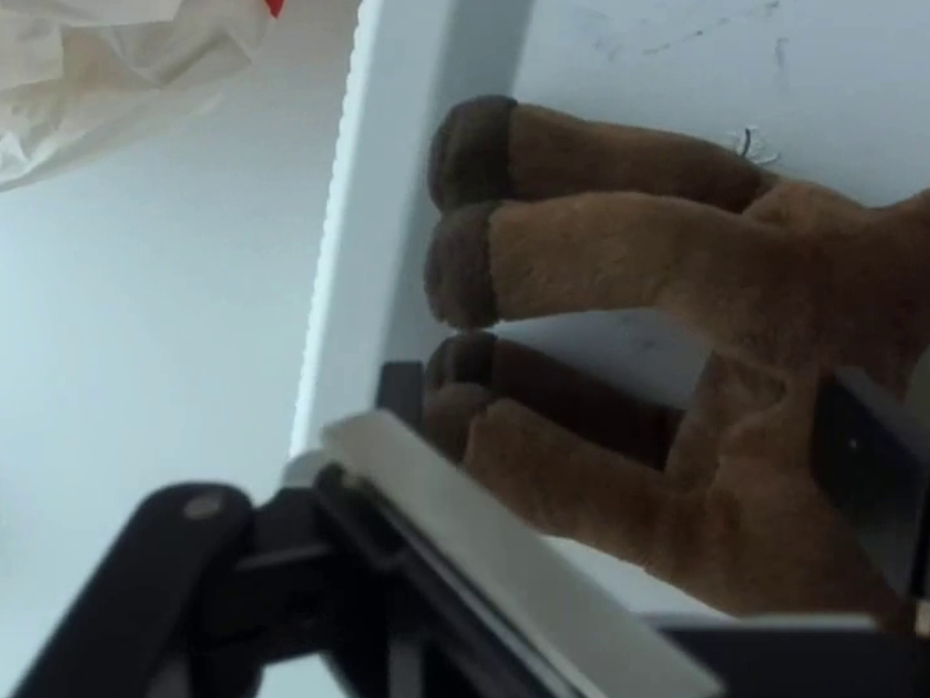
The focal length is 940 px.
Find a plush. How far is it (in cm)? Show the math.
Position in the image: (602, 214)
Edge pixels: (634, 562), (719, 146)
Apparent size = √((719 − 634)² + (562 − 146)²) = 425 px
Physical size ≈ 10.2 cm
Distance = focal length × physical size ÷ apparent size = 940 × 10.2 ÷ 425 = 22.6 cm
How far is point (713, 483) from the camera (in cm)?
21.9
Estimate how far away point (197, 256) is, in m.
0.48
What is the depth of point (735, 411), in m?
0.22
